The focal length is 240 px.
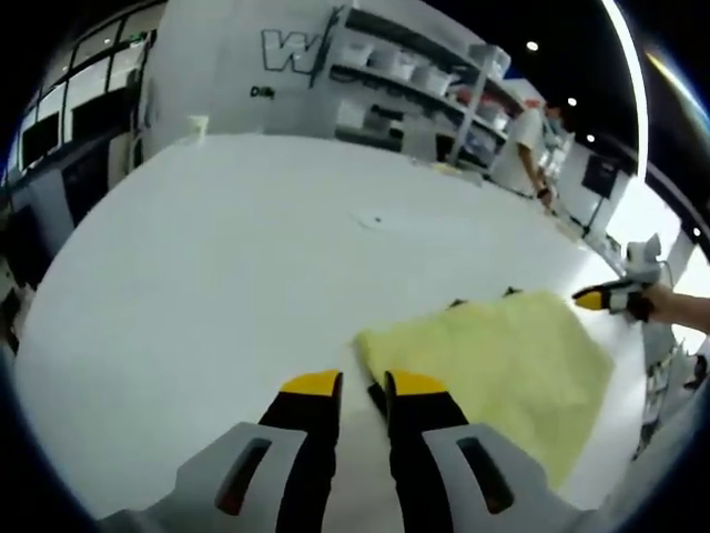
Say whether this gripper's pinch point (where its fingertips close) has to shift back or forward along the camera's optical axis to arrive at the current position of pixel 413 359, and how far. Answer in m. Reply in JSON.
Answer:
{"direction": "forward", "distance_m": 0.041}

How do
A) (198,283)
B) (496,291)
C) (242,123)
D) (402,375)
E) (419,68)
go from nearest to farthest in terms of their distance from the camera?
1. (402,375)
2. (198,283)
3. (496,291)
4. (419,68)
5. (242,123)

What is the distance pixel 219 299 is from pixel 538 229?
98.3 centimetres

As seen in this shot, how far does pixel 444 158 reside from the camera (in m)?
2.21

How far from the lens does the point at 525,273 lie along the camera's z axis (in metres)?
0.36

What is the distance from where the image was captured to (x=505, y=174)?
1.31 meters

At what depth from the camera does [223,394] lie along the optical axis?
11.5 cm

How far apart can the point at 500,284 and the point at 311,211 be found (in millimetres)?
292

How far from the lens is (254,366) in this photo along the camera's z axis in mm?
138

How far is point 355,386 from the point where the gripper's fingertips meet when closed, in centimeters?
3.9

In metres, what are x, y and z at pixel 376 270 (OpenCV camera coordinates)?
(0.017, 0.003, 0.251)

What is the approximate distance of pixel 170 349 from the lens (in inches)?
4.75

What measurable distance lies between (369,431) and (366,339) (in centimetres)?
7.0

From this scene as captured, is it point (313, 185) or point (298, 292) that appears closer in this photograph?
point (298, 292)

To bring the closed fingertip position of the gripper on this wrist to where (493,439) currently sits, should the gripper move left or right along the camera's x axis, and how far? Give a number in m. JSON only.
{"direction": "right", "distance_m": 0.044}

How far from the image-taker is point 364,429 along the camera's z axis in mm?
125

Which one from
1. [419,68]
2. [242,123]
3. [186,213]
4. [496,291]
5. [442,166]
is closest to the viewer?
[186,213]

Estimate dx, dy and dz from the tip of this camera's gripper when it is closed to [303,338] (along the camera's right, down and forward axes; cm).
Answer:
(-4.0, 0.2, 4.2)

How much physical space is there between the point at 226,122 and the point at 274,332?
97.45 inches

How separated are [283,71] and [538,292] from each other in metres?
2.56

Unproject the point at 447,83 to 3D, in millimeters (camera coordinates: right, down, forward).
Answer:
(852, -1788, 1673)

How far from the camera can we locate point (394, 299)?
0.22 metres

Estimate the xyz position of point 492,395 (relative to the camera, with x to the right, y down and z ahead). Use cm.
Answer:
(10.8, 10.5, 15.0)

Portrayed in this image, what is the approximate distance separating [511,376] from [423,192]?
45.0cm

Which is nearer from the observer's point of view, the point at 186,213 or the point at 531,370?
the point at 531,370

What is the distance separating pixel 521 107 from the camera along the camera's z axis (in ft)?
6.40
